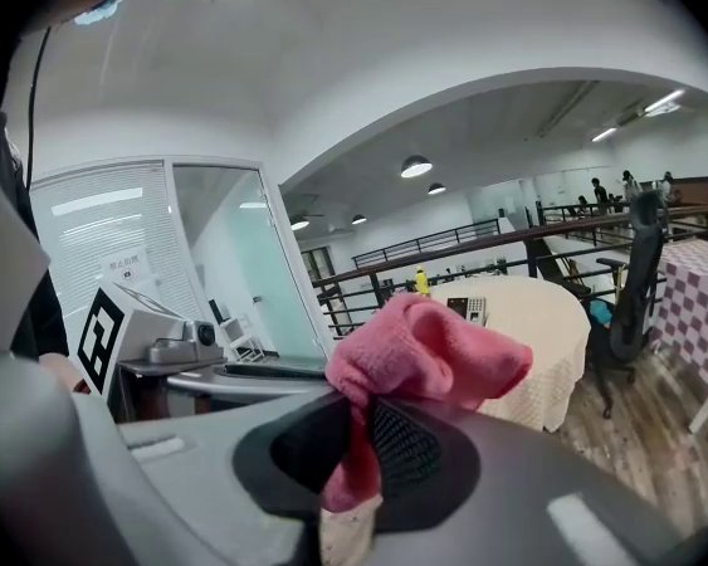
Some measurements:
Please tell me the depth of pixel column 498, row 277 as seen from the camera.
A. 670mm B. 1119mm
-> B
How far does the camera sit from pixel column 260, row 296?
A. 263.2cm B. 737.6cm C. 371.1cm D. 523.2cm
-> A
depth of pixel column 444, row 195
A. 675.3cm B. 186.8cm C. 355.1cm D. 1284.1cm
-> A
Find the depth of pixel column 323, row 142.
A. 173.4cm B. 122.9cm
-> A
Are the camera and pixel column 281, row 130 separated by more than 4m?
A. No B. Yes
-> A
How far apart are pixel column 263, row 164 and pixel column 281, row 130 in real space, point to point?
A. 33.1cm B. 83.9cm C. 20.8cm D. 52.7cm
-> D
